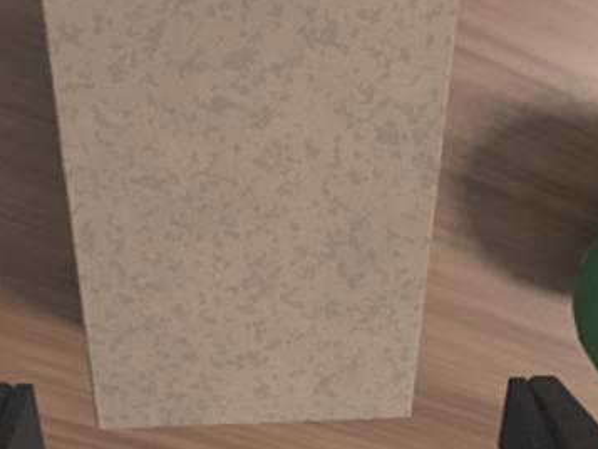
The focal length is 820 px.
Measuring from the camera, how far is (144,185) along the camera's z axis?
0.210m

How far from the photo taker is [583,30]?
0.809ft

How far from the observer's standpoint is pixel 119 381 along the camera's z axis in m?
0.239

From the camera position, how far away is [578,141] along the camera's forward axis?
0.264 metres

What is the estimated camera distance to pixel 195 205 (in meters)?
0.214

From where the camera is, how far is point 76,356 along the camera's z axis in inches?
11.37

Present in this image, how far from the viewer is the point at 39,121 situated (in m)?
0.246

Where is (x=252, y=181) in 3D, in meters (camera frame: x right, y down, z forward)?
(-0.012, -0.011, 0.212)

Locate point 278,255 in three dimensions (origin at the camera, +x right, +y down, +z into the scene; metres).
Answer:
(-0.005, 0.008, 0.223)

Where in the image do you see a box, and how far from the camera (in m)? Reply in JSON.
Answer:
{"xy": [250, 163], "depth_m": 0.209}

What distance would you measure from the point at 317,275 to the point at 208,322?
34 millimetres

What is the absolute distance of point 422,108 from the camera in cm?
20.6
